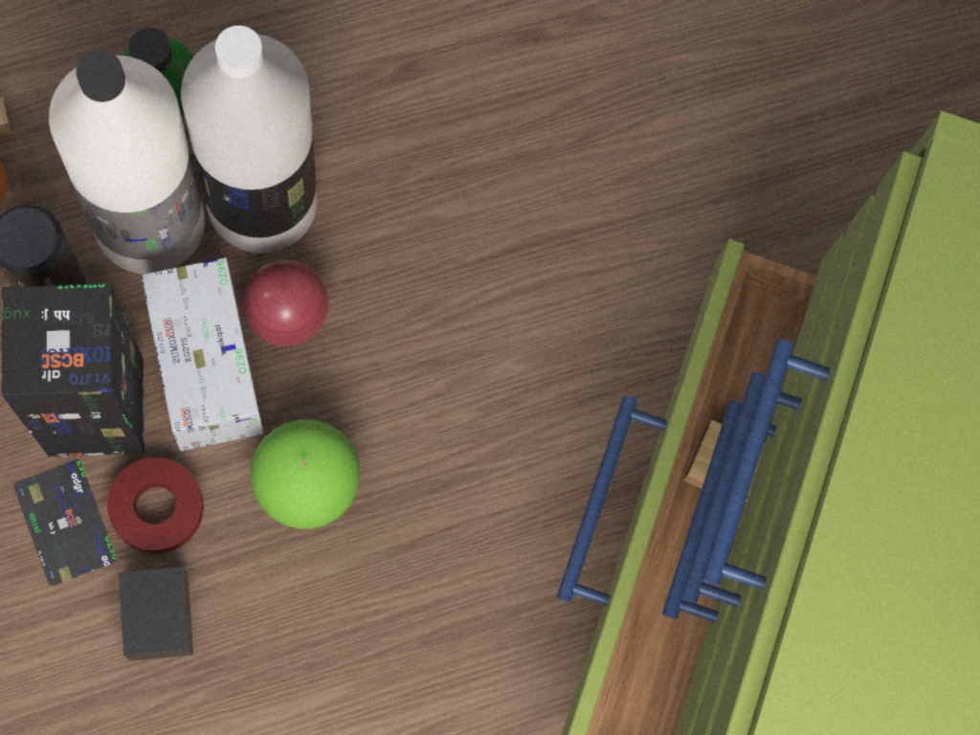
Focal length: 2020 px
Prompt: Is the ball at [285, 302] farther from the camera than the spot at pixel [950, 529], or is it the other way around?
Response: ball at [285, 302]

Prompt: How far does the bottle at [128, 161] lie from the point of view of this shot in feet? No need to be exact.
Response: 4

Prompt: From this vantage point, how far off is the card at [64, 523] in feet? No need to be exact.
Response: 5

Prompt: In this image, is the spot at pixel [167, 263] over 3ft away from the camera?
Response: Yes.

Prompt: What's the distance to the box at [202, 354] from the camera position in feet? No need to be exact.
Response: 5

Prompt: In terms of depth, which comes first from the camera: the spot at pixel [897, 206] or the spot at pixel [226, 427]?
Response: spot at pixel [897, 206]

Prompt: the depth at the spot at pixel [212, 411] in feet? No need to be exact.
Response: 5

Prompt: How far away from the viewer does the spot at pixel [226, 382] sit in feet? No need to be exact.
Response: 5

